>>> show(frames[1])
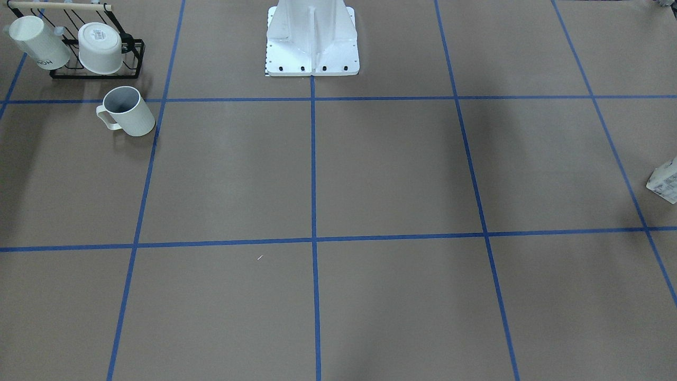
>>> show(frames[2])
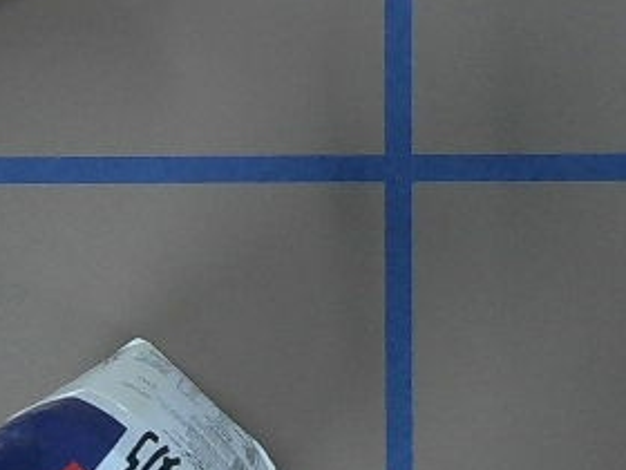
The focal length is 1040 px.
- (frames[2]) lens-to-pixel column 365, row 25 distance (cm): 38
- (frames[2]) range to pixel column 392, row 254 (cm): 38
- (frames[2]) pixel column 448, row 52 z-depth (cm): 38
